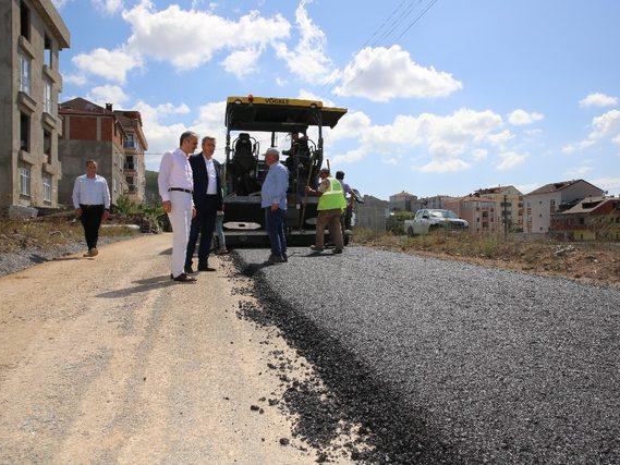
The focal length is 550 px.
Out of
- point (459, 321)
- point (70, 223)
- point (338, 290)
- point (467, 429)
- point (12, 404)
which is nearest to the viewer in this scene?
point (467, 429)

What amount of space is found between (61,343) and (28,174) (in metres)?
24.2

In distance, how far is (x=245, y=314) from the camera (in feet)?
15.6

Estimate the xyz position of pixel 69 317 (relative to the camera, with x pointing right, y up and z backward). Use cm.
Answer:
(-193, -68, -449)

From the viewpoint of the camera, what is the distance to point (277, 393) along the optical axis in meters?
3.03

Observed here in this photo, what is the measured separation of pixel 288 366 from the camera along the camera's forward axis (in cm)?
346

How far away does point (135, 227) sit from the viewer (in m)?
24.9

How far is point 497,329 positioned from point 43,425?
9.11 feet

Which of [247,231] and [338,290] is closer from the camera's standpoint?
[338,290]

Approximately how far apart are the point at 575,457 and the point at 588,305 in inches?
111

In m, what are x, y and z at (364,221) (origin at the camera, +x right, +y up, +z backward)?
(2.58, 0.52, -26.15)

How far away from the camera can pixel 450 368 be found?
2981mm

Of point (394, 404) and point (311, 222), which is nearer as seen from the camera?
point (394, 404)

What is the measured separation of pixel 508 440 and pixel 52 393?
2.22m

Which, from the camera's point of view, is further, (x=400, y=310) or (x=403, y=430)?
(x=400, y=310)

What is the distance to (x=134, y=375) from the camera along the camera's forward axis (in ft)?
10.4

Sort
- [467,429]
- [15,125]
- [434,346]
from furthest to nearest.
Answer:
[15,125] → [434,346] → [467,429]

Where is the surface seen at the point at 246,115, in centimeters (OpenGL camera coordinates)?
(-127, 235, -1118)

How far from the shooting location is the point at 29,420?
2.55 metres

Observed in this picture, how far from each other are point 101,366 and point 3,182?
22189 mm

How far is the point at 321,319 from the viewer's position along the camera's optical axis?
13.8 feet

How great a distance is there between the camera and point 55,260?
8.58 meters

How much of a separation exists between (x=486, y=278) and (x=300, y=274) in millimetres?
2164
